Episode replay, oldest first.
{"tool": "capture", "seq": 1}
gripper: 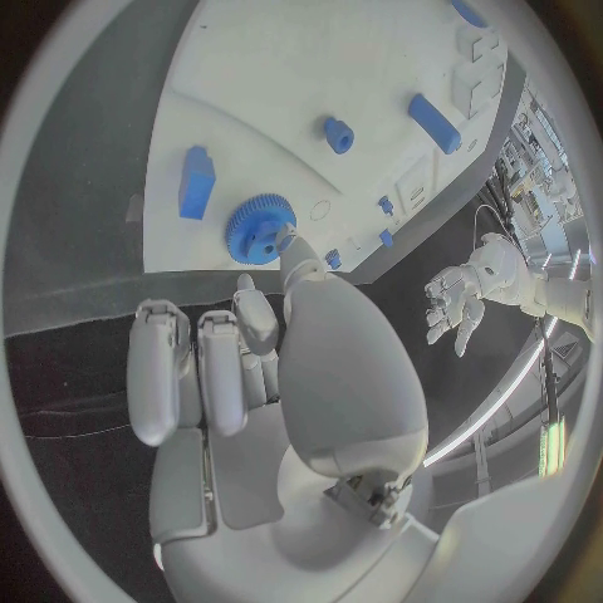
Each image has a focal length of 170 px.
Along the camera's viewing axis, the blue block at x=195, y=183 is 58 mm out.
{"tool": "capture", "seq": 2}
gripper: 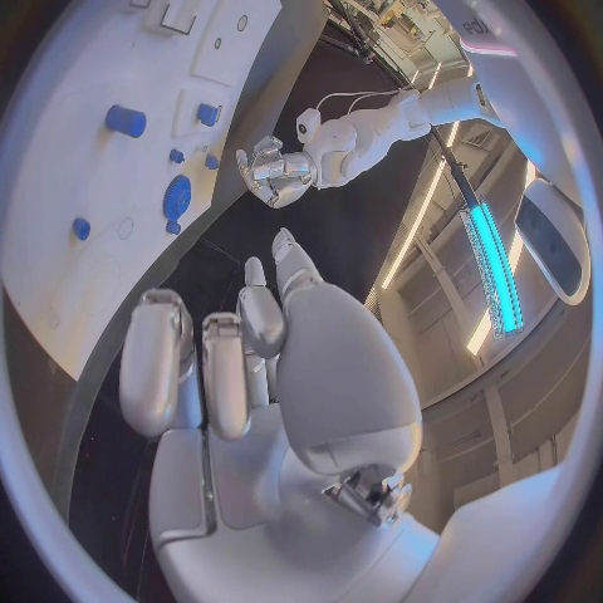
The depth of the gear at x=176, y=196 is 197 mm.
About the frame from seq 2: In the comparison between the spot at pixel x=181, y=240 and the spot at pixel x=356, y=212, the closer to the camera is the spot at pixel x=181, y=240.
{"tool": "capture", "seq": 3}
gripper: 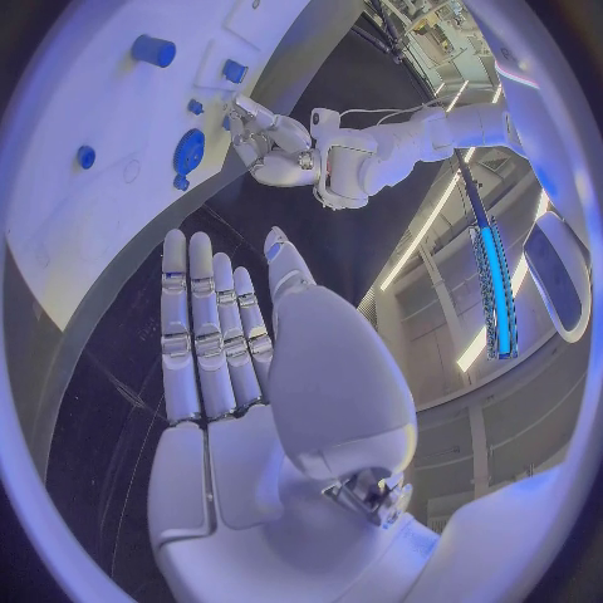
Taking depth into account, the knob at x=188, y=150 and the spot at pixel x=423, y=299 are 2974 mm apart.
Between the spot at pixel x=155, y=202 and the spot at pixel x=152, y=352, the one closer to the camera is the spot at pixel x=155, y=202.
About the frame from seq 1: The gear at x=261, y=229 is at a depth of 117 mm.
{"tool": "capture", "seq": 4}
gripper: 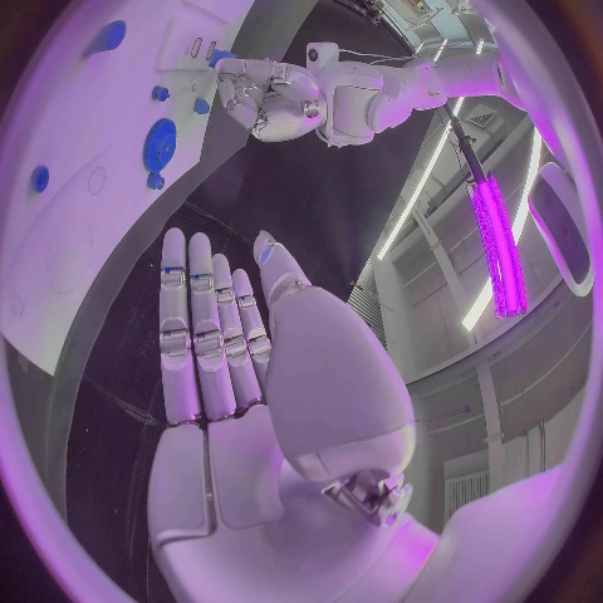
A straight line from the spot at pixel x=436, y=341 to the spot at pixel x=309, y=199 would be 2309 mm long.
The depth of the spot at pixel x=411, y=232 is 2189 mm.
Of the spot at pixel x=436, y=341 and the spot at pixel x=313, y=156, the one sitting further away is the spot at pixel x=436, y=341.
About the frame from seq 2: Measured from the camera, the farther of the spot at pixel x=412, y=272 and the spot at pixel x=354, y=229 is the spot at pixel x=412, y=272.
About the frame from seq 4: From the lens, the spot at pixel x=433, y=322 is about 2004 mm away.
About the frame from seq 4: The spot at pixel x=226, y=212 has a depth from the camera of 823 mm.
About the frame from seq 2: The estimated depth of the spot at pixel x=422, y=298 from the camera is 2208 mm.
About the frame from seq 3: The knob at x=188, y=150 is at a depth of 175 mm.
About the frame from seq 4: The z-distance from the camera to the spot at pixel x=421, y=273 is 2178 mm.
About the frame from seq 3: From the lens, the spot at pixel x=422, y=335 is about 2201 mm away.
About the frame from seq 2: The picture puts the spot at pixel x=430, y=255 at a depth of 2030 mm.
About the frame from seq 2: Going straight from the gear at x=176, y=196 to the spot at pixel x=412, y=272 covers 2986 mm.
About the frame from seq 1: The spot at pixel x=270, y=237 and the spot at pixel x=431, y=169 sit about 231 mm from each other.
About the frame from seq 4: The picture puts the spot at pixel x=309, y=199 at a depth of 935 mm.
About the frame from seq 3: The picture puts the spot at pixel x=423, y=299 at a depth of 2211 mm.
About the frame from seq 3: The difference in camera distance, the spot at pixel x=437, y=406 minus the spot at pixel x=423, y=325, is -989 mm.
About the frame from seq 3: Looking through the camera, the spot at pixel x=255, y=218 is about 905 mm away.
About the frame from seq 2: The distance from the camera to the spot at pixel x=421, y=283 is 2244 mm.
